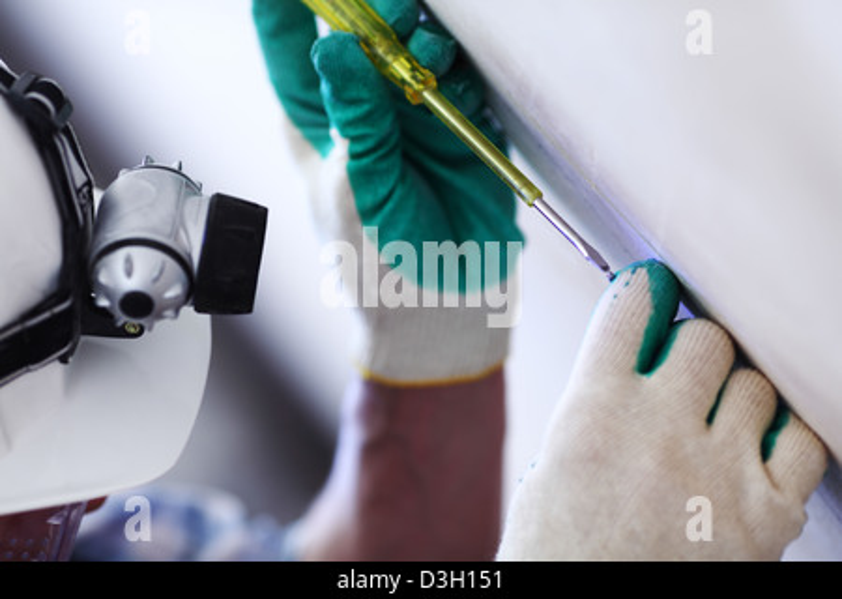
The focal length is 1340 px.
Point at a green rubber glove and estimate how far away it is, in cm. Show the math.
Pixel: (663, 444)
Edge pixels: (521, 482), (794, 414)
Size in pixels = √((794 - 521)² + (482 - 414)²) = 281 px
Actual size ≈ 10.5 cm
Distance = focal length × actual size / size in pixels = 1340 × 10.5 / 281 = 50.1 cm
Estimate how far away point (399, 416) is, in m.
0.74
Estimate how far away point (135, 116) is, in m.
0.68
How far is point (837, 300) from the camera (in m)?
0.47
